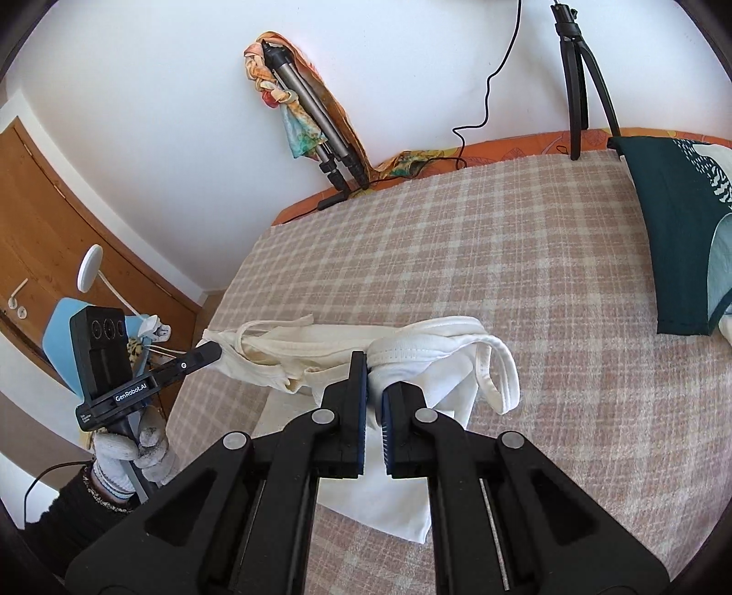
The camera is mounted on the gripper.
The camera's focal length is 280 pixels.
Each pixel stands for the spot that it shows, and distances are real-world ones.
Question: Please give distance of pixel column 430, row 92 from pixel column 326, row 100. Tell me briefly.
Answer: Roughly 0.161 metres.

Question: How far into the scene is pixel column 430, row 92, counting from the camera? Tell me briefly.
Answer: About 0.345 metres from the camera.

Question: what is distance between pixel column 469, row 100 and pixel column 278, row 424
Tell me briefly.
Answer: About 0.497 metres.

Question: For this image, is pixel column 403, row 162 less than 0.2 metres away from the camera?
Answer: no

